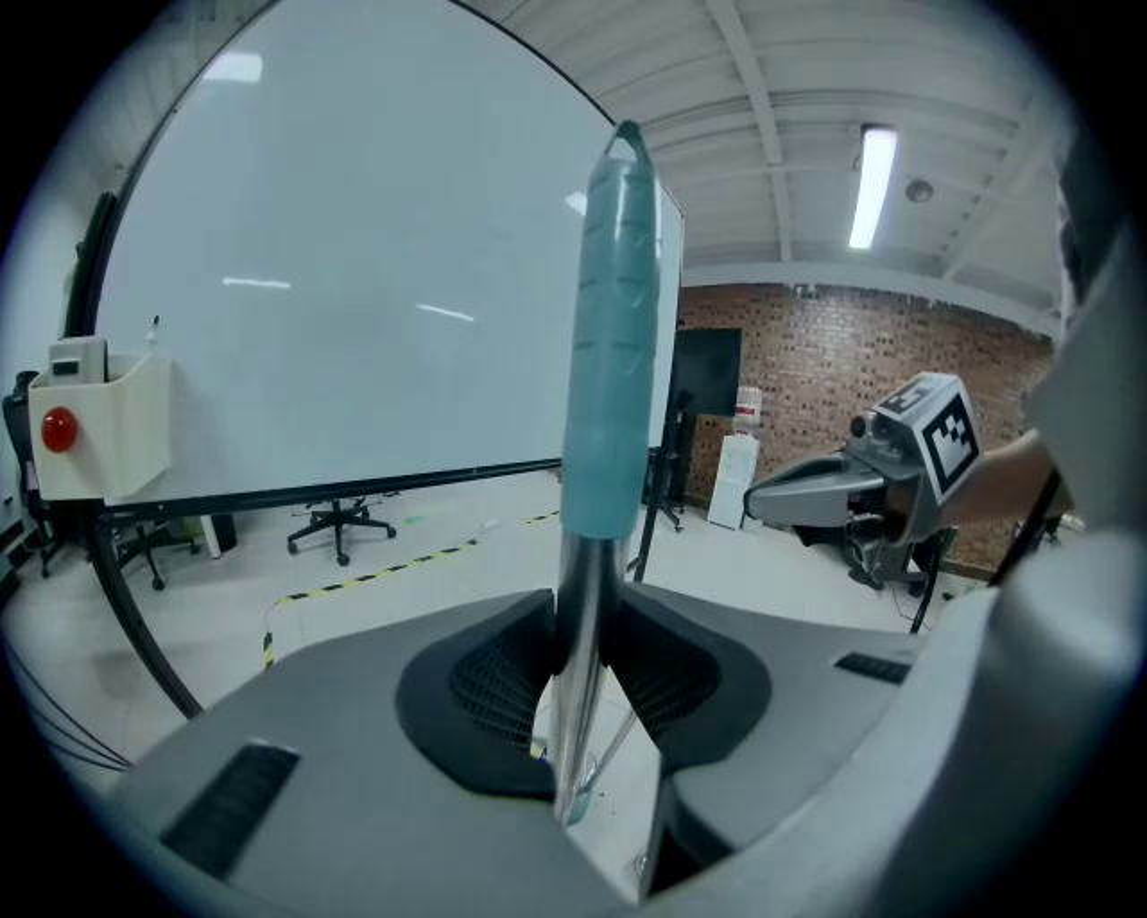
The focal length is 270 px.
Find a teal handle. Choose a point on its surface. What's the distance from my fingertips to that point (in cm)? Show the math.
Where the fingertips would meet: pixel (592, 580), depth ≈ 11.0 cm
Teal handle: pixel (612, 373), depth ≈ 6.9 cm
Ahead = object depth - fingertip depth = 6.9 - 11.0 = -4.1 cm
Right of the fingertips ≈ 0.2 cm
Down from the fingertips ≈ -7.5 cm
Distance = sqrt(ahead^2 + right^2 + down^2) = sqrt((-4.1)^2 + 0.2^2 + (-7.5)^2) = 8.5 cm
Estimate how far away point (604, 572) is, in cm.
7.6
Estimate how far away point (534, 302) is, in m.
0.403
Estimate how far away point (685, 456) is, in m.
2.677
